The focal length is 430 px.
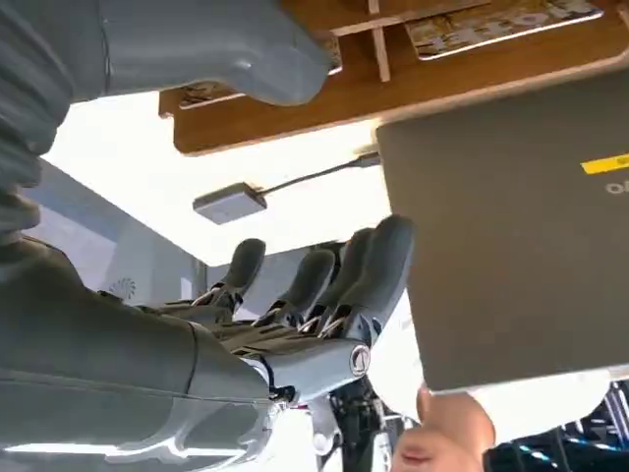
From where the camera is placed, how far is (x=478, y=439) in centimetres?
66.6

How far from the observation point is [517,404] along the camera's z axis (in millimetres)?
657

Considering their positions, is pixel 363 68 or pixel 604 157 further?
pixel 604 157

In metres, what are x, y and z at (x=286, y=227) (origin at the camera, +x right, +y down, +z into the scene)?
(-0.037, -0.011, 0.581)

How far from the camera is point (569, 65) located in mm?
161

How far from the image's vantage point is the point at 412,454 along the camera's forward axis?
0.66 metres

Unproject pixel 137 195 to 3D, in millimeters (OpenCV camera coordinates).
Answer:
(-187, -43, 457)

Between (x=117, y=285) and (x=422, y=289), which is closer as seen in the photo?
(x=422, y=289)

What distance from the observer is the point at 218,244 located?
1.979 ft

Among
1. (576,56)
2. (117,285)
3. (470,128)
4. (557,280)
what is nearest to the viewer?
(576,56)

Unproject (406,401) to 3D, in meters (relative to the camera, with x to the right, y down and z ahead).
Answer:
(0.180, 0.324, 0.821)

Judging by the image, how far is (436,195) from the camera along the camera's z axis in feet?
1.06

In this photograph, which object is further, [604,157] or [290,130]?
[604,157]

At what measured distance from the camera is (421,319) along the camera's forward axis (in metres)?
0.27

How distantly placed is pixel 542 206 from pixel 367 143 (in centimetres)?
18.2

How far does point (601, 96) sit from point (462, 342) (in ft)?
0.82

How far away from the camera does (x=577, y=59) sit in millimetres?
161

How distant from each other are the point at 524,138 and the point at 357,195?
0.708 ft

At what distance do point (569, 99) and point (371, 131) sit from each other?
0.559 ft

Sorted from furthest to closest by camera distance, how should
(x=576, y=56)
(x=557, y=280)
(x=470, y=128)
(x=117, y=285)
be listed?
1. (x=117, y=285)
2. (x=470, y=128)
3. (x=557, y=280)
4. (x=576, y=56)

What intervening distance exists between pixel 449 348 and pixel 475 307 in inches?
1.26

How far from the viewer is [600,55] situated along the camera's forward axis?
0.16 meters

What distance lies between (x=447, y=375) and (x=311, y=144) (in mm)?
256
